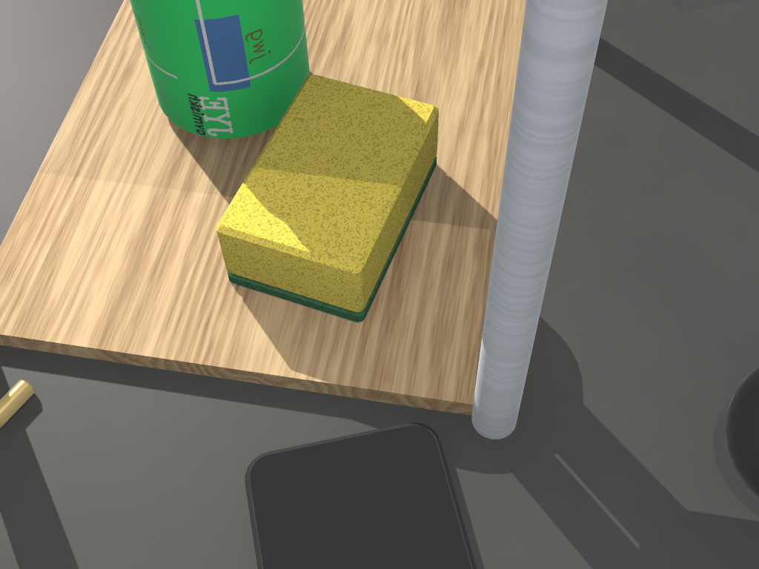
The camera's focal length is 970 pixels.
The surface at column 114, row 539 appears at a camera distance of 334 mm.
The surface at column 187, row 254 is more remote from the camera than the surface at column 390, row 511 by 64 mm.
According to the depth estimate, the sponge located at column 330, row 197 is 364 mm from the camera.
